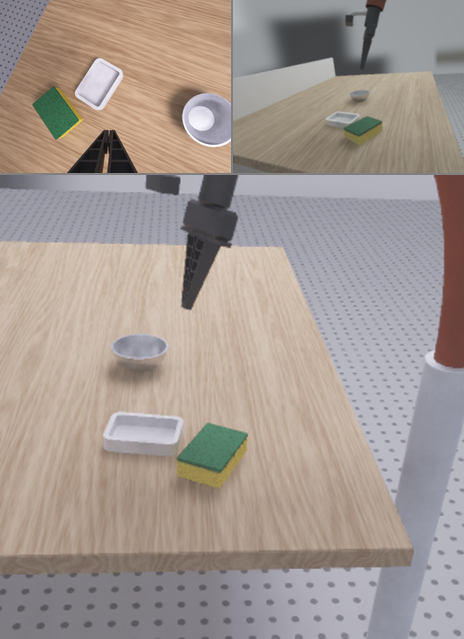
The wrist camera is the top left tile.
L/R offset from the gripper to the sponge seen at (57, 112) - left 4.7 inches
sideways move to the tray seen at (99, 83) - left 1.3 inches
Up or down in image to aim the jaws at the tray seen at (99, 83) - up
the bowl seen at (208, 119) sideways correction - right 7.6 inches
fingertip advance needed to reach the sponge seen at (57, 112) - 5.9 inches
